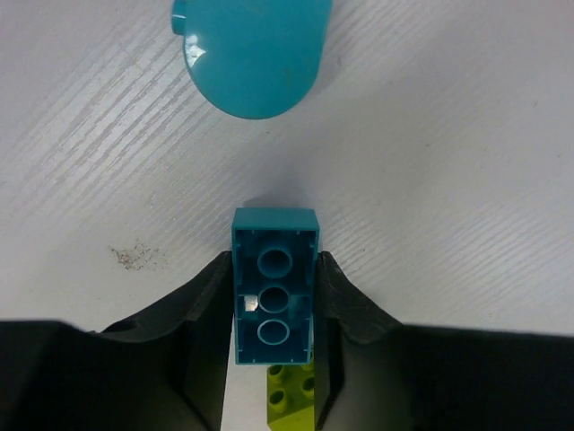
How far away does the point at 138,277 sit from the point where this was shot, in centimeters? 15.3 cm.
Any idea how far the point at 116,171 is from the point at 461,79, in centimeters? 13.5 cm.
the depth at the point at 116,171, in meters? 0.135 m.
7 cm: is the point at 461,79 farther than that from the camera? Yes.
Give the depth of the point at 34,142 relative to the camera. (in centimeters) 12.9 cm.
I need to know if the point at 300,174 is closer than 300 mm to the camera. Yes.
